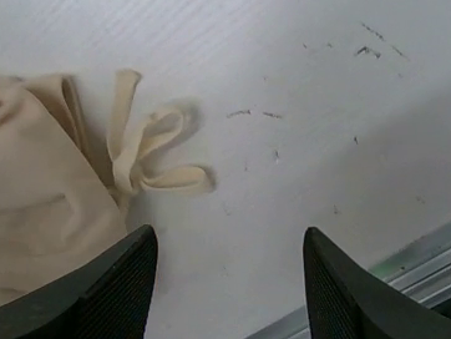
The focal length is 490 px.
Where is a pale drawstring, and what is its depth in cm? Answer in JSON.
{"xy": [130, 148], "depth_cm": 31.5}
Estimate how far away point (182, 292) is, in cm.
36.4
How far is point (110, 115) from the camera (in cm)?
31.5
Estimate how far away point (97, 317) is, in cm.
9.1
